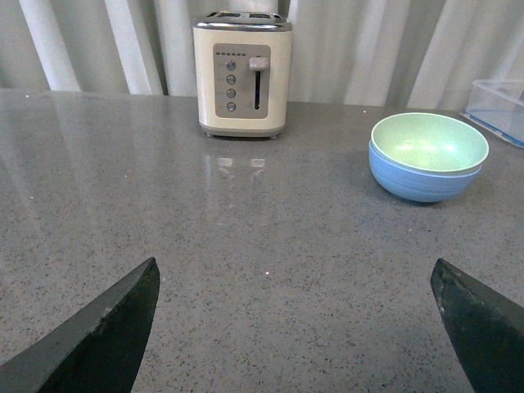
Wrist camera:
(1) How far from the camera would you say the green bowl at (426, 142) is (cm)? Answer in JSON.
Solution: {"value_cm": 46.0}
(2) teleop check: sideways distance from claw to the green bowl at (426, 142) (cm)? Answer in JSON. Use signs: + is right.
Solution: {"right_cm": 22.6}
